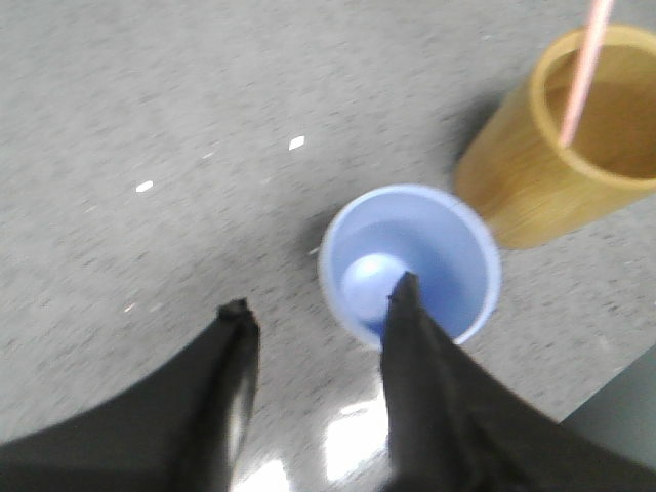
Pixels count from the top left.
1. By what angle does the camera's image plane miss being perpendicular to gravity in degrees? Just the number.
12
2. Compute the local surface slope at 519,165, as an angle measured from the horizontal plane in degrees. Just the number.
89
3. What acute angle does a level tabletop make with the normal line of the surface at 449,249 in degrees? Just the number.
10
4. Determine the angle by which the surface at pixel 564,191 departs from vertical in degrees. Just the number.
2
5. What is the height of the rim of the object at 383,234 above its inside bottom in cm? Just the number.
10.0
